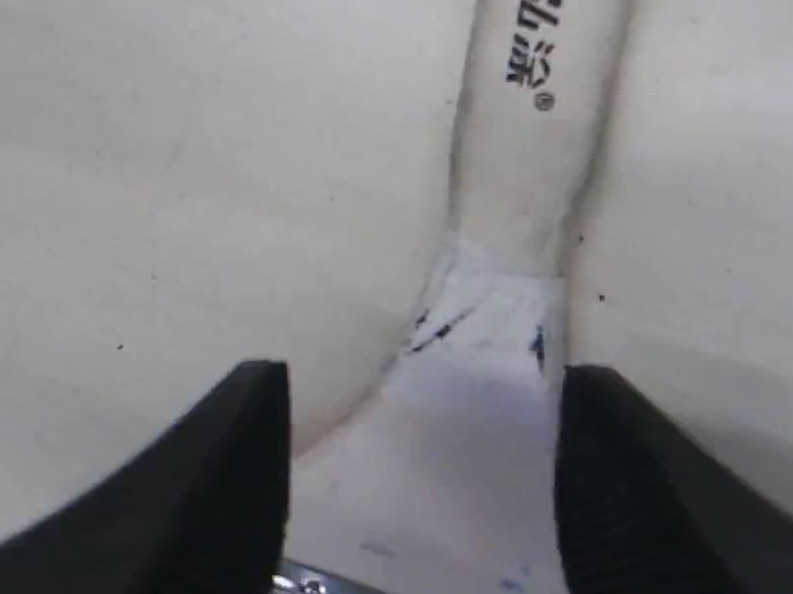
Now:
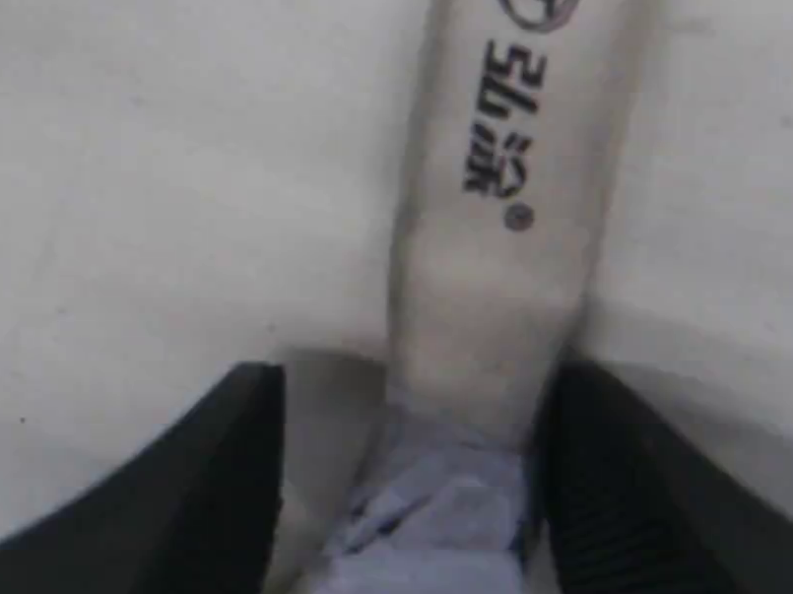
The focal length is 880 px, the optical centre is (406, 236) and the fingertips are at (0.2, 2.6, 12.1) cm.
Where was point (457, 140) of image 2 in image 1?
[502, 46]
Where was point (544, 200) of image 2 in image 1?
[562, 88]
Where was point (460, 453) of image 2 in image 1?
[496, 277]
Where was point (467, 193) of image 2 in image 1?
[508, 83]
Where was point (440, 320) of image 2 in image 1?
[486, 176]
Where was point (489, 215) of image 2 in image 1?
[523, 99]
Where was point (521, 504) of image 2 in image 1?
[539, 316]
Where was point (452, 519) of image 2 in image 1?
[489, 327]
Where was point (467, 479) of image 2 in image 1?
[500, 296]
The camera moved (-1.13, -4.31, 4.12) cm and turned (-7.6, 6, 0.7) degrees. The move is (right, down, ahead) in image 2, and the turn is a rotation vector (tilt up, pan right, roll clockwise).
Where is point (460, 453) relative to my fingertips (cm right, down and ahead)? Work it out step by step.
Match in image 1: (496, 277)
Lens distortion: small
Without the rotation = (496, 277) rotated by (7.6, -6, -0.7) degrees = (403, 160)
Shift in y = 160 − 453 = -293 px
Pixels from centre = 160 − 236 = -76 px
Depth = (focal length × move down − pixels from centre × move ahead) / shift = (880 × (-4.31) − (-76) × 4.12) / (-293) = (-3792.8 − (-313.12)) / (-293) = -3479.68 / (-293) = 11.9 cm
Right of the camera = (x − centre x) × depth / focal length = (460 − 406) × 11.9 / 880 = 0.7 cm
Down from the camera = (y − centre y) × depth / focal length = (453 − 236) × 11.9 / 880 = 2.9 cm
From the fingertips = (right, down, depth) − fingertips = (0.7, 2.9, 11.9) − (0.2, 2.6, 12.1) = (0.5, 0.3, -0.2) cm
Between the fingers? yes
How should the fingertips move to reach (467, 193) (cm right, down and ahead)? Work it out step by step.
Match in image 1: (508, 83)
Lens distortion: small
Without the rotation = (508, 83) rotated by (7.6, -6, -0.7) degrees = (414, -40)
Shift in y = -40 − 193 = -233 px
Pixels from centre = -40 − 236 = -276 px
Depth = (focal length × move down − pixels from centre × move ahead) / shift = (880 × (-4.31) − (-276) × 4.12) / (-233) = (-3792.8 − (-1137.12)) / (-233) = -2655.68 / (-233) = 11.4 cm
Right of the camera = (x − centre x) × depth / focal length = (467 − 406) × 11.4 / 880 = 0.8 cm
Down from the camera = (y − centre y) × depth / focal length = (193 − 236) × 11.4 / 880 = -0.6 cm
From the fingertips = (right, down, depth) − fingertips = (0.8, -0.6, 11.4) − (0.2, 2.6, 12.1) = (0.6, -3.2, -0.7) cm
Between the fingers? no
